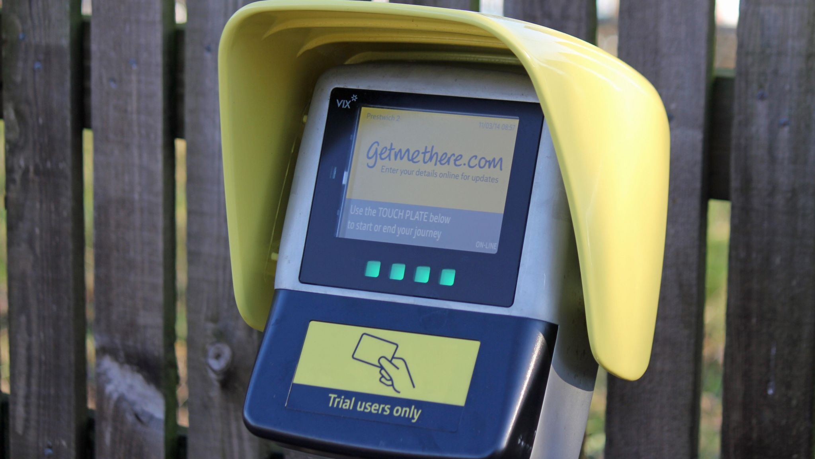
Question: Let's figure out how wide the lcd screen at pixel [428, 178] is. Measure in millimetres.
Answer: Roughly 116 millimetres.

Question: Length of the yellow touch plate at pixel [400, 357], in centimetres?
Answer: 11.7 centimetres or so.

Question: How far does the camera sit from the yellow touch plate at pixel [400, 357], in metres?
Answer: Roughly 0.794 metres from the viewpoint.

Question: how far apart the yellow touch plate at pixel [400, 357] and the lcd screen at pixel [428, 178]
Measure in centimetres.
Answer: Somewhere around 12.9 centimetres.

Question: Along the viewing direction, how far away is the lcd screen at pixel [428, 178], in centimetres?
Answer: 82.9 centimetres from the camera.

